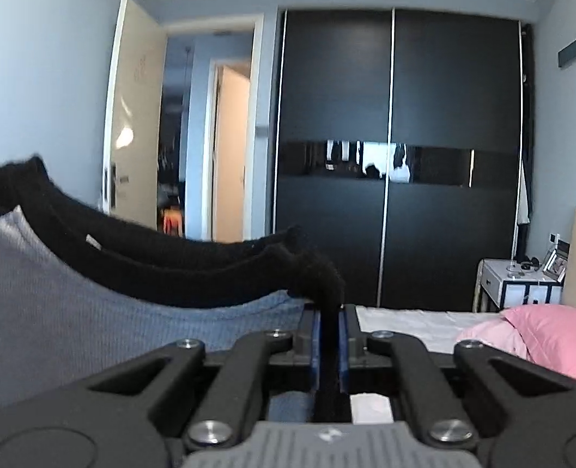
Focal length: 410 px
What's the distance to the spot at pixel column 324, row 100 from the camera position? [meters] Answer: 2.547
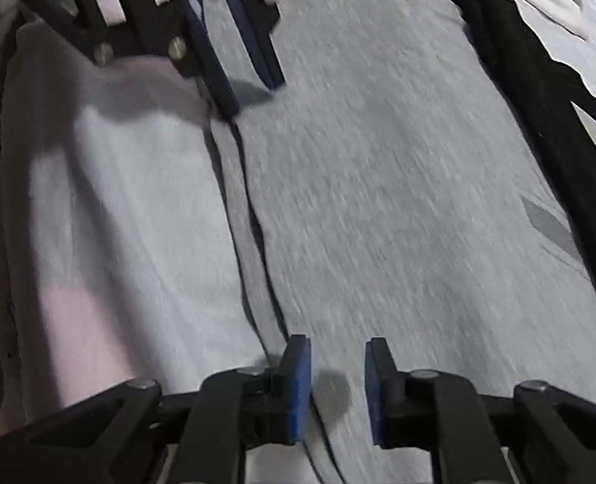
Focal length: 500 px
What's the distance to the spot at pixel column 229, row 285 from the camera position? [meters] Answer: 0.189
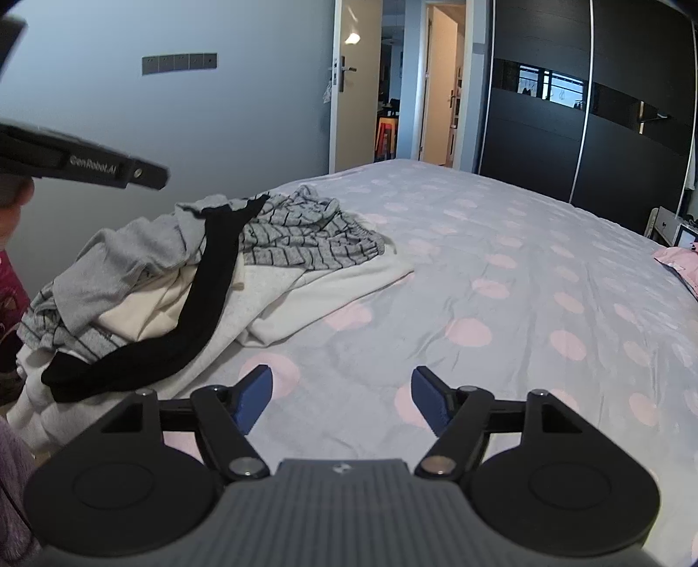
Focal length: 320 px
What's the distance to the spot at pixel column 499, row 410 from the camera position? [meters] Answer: 0.083
